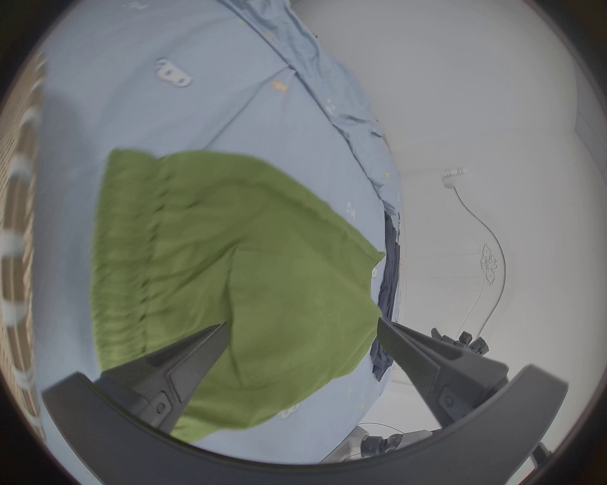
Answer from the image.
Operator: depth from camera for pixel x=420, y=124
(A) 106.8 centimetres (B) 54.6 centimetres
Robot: (A)
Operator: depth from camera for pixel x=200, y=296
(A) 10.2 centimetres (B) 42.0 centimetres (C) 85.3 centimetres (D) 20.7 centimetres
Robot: (A)
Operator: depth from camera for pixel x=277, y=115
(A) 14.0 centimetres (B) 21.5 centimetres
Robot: (B)
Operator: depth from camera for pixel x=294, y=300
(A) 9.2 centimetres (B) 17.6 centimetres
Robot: (B)
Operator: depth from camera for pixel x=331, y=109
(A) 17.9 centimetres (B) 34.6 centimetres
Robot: (B)
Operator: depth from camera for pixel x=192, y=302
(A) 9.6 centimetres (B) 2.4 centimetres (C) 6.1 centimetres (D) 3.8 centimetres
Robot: (A)
